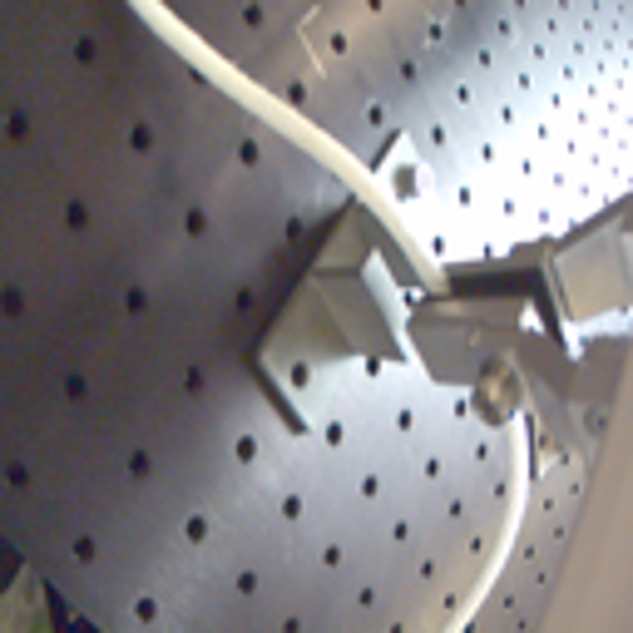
Compute the depth difference, the point at 314,111 minus the point at 61,71. Use m. Just the number.
Answer:
0.049
Give me the depth of the point at 195,600. Use m. Just the number.
Answer:
0.151
How much depth separates the point at 140,86 from the point at 368,150? Use m. Just the number.
Answer:
0.050
Is the point at 106,121 more in the foreground than the point at 615,135?
Answer:
yes
